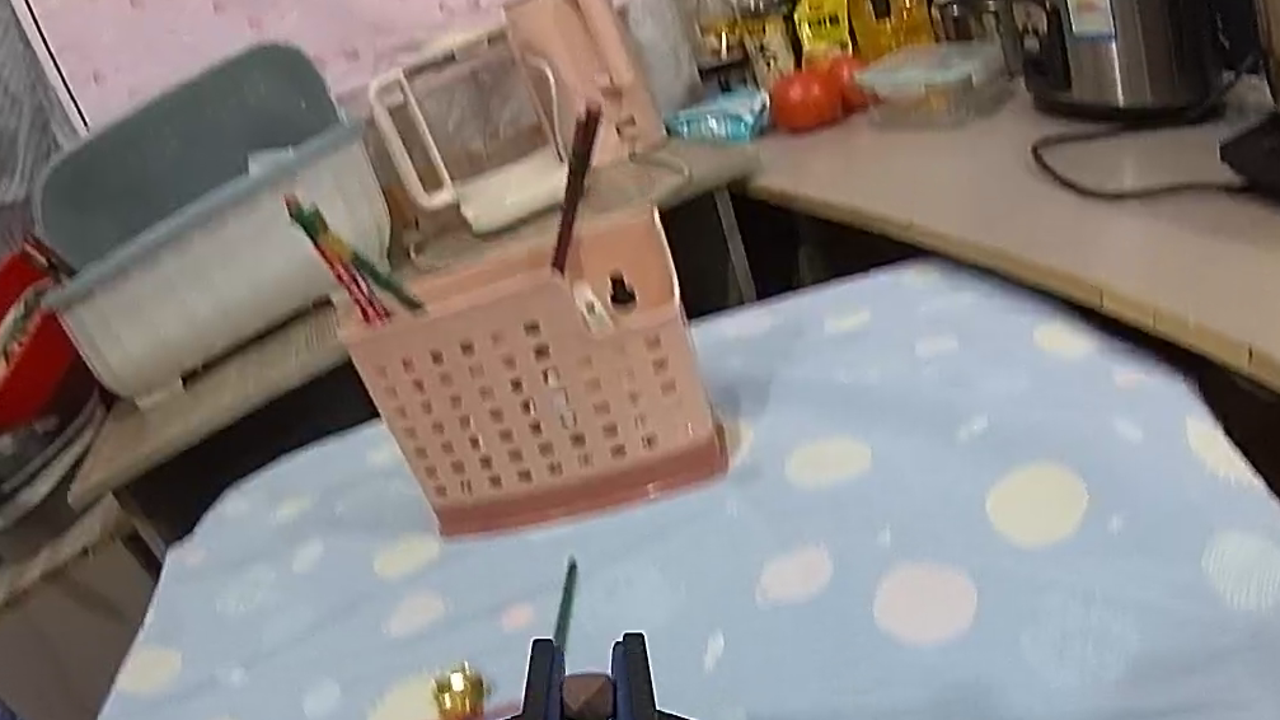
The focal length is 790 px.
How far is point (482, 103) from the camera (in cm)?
102.7
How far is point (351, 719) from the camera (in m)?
0.383
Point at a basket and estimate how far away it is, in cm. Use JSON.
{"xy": [533, 400], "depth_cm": 43.2}
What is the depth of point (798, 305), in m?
0.608
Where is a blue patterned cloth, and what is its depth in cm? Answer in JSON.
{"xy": [984, 594], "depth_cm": 31.1}
